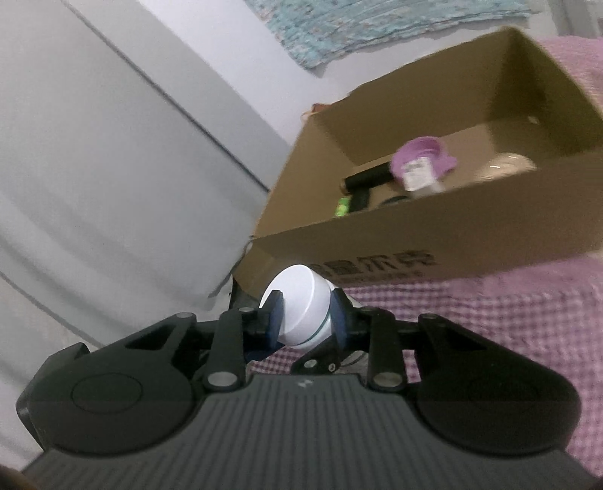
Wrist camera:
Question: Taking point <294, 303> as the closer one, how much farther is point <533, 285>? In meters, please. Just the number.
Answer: 0.048

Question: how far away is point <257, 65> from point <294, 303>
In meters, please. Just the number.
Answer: 1.187

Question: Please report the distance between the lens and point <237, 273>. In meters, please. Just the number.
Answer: 1.280

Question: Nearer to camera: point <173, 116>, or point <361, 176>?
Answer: point <361, 176>

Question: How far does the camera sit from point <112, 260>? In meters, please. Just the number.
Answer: 0.894

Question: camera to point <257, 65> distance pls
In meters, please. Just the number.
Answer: 1.028

